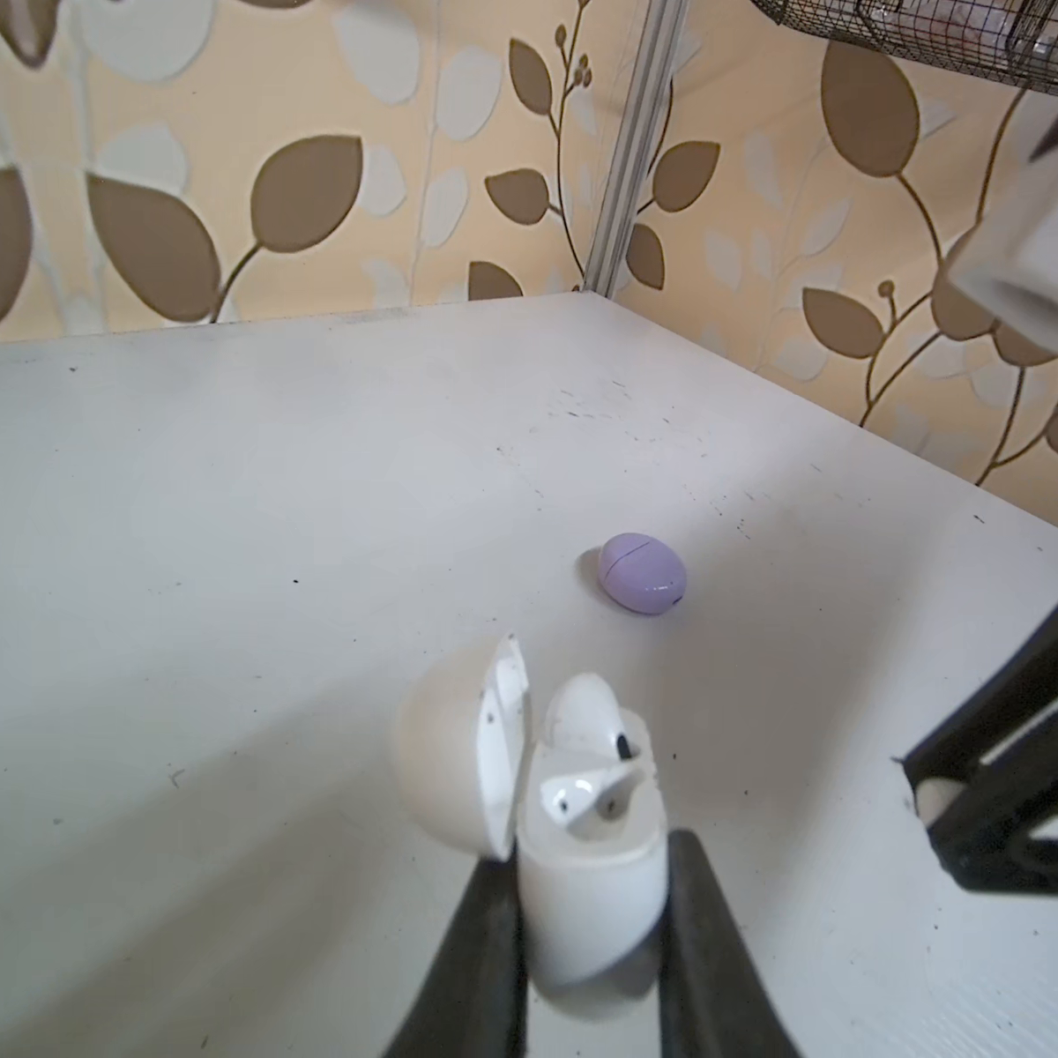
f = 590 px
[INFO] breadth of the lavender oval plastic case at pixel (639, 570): 4.6 cm
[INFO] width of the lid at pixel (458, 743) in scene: 2.0 cm
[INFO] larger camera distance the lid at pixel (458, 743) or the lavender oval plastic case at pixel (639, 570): the lavender oval plastic case
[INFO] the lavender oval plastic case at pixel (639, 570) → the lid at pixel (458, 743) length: 22.7 cm
